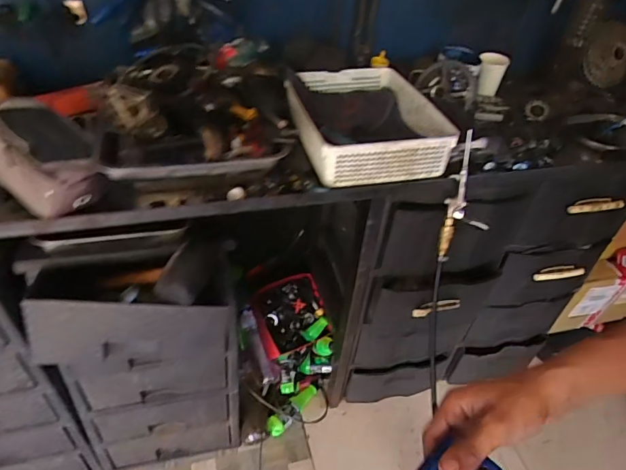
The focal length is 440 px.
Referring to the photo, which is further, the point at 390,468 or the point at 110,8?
the point at 390,468

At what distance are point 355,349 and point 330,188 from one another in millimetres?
587

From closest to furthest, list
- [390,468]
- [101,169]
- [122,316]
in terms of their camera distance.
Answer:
[101,169] → [122,316] → [390,468]

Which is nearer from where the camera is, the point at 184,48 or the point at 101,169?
the point at 101,169

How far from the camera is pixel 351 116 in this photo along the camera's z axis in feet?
2.953

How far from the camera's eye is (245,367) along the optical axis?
1363 mm

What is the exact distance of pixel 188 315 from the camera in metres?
0.717

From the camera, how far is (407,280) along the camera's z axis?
971 millimetres

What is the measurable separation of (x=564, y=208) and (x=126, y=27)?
3.233ft

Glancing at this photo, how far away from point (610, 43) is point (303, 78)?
0.796 metres

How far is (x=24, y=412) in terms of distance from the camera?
3.046ft

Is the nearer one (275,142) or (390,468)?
(275,142)

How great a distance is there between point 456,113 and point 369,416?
0.924 metres

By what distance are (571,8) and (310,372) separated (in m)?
1.193

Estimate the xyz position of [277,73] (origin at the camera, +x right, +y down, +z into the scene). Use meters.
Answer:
(-0.075, -0.337, 0.916)

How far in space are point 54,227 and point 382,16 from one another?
0.816m

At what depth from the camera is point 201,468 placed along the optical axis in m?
1.218

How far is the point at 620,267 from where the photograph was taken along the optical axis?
4.012 ft

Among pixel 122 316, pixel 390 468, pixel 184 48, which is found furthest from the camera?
pixel 390 468

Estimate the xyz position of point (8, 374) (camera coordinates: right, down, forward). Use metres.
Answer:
(-0.578, 0.265, 0.834)

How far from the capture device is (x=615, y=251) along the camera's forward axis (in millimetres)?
1248

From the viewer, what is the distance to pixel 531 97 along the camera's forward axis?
108.9 centimetres

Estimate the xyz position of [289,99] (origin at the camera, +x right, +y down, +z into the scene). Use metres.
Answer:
(-0.050, -0.285, 0.927)
